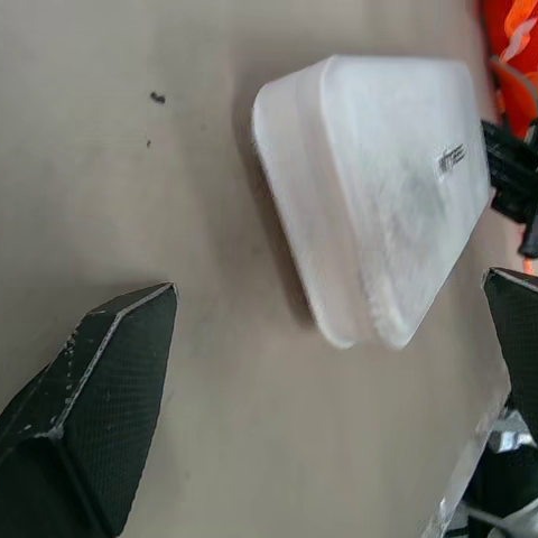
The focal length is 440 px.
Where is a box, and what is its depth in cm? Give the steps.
Position in the image: (380, 191)
Edge pixels: (344, 56), (429, 307)
Size in the image = sqrt((429 - 344)^2 + (307 - 56)^2) = 265 px
Real size ≈ 8.0 cm
Distance = focal length * real size / size in the image = 440 * 8.0 / 265 = 13.3 cm
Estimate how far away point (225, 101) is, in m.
0.130
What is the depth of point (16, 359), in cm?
8.1
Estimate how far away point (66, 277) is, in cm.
8.9
